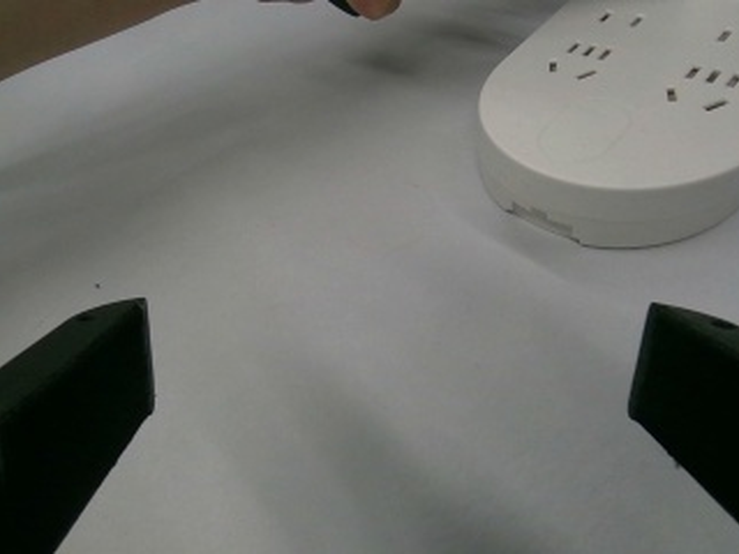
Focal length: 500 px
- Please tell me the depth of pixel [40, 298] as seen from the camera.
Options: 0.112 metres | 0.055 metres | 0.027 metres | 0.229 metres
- 0.229 metres
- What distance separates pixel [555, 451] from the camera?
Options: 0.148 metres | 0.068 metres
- 0.148 metres
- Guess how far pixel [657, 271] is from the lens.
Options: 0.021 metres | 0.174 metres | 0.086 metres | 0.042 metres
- 0.174 metres
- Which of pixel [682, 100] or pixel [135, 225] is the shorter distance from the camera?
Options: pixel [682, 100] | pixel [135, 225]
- pixel [682, 100]
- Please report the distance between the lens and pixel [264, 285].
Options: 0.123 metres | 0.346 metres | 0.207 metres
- 0.207 metres
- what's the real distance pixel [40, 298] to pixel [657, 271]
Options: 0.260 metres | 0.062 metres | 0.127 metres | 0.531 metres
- 0.260 metres
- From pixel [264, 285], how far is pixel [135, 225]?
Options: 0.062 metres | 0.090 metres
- 0.090 metres
